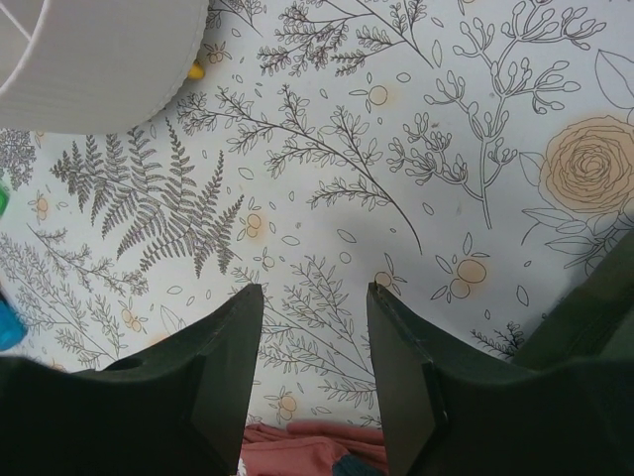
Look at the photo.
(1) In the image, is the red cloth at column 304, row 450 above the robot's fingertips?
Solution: No.
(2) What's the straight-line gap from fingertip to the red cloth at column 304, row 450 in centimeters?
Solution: Around 11 centimeters.
